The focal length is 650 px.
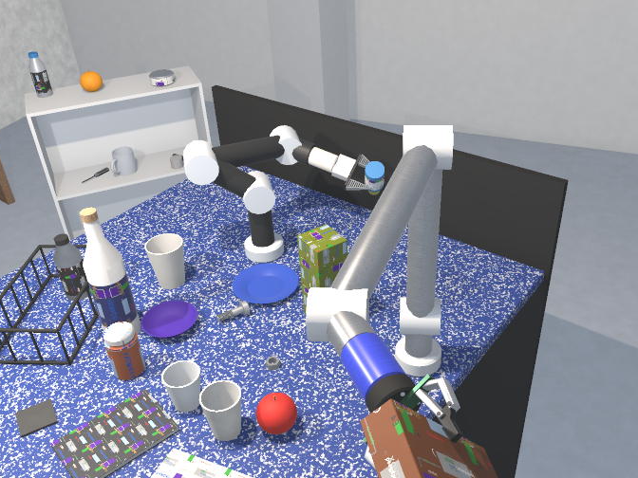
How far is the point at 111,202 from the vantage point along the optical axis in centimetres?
260.2

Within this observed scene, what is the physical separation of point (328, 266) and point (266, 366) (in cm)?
23.4

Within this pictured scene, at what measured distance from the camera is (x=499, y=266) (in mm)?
1523

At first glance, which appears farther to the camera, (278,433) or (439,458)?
(278,433)

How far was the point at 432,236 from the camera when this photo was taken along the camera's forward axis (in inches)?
42.35

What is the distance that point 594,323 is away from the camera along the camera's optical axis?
254.0cm

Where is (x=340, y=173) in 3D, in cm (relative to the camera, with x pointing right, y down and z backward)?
(5.3, -16.1, -158.3)

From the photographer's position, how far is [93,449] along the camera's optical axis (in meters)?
1.139

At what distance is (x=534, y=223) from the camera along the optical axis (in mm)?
1455

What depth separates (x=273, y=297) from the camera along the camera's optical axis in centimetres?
146.5

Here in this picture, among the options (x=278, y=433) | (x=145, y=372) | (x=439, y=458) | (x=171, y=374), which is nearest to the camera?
(x=439, y=458)

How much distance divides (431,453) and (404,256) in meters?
1.008

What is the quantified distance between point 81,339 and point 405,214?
0.822 m

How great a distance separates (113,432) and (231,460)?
0.226m

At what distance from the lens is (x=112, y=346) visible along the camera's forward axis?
1.238 m

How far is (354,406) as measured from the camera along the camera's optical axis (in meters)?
1.196

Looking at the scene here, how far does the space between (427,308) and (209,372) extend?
0.453 m

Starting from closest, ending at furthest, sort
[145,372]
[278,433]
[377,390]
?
[377,390] → [278,433] → [145,372]

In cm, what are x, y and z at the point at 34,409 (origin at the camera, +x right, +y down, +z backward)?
(-53.3, 32.0, -123.1)

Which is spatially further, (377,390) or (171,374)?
(171,374)

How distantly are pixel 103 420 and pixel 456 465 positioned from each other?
0.787 m

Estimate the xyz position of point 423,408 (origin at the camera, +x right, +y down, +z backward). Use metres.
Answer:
(0.192, 0.310, -1.182)

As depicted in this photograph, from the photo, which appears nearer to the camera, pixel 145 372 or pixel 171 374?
pixel 171 374
